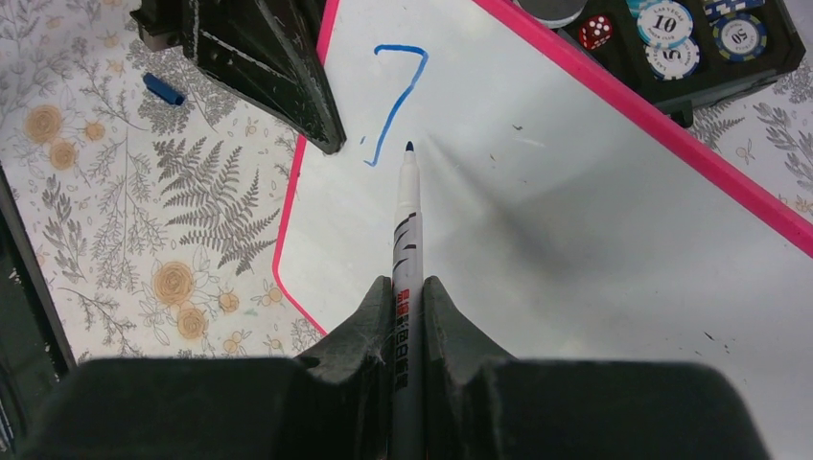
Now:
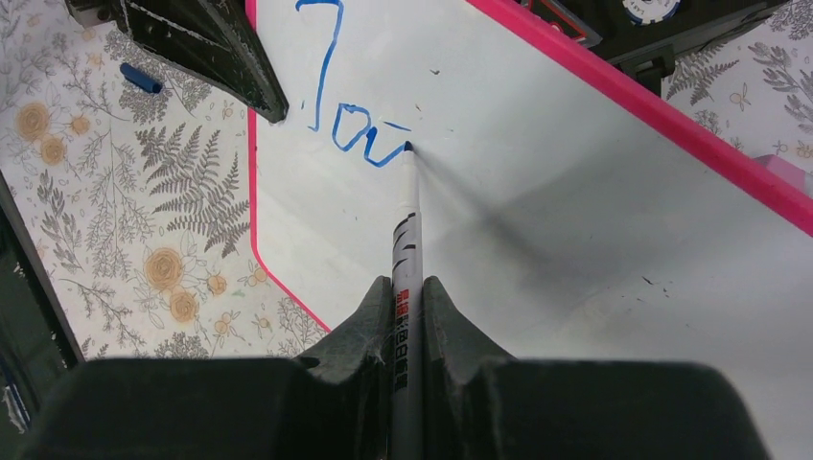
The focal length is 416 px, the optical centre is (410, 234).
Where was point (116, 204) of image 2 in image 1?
[127, 214]
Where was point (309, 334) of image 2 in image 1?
hidden
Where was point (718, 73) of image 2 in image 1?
[726, 128]
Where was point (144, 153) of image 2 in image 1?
[160, 164]
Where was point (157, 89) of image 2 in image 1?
[180, 101]
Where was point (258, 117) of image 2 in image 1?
[309, 146]
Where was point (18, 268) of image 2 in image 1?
[14, 274]
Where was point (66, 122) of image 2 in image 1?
[80, 127]
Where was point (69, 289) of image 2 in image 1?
[69, 299]
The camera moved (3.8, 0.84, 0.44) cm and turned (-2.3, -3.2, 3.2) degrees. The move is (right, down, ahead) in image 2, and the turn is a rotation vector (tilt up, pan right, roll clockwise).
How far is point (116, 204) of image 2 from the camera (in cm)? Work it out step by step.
In image 1: (127, 214)
Lens distortion: small
With the camera's turn undone = (127, 214) rotated by (2.3, 3.2, -3.2) degrees = (158, 213)
Shift in x = 158 - 116 = 42 px
Pixels from centre = 158 - 410 = -252 px
Depth = (focal length × move right - pixels from centre × move ahead) / shift = (416 × 3.8 - (-252) × 0.44) / 42 = (1580.8 - (-110.88)) / 42 = 1691.68 / 42 = 40.3 cm
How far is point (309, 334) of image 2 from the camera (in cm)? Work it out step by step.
In image 1: hidden, so can't triangulate
Depth by eye ≈ 36.3 cm
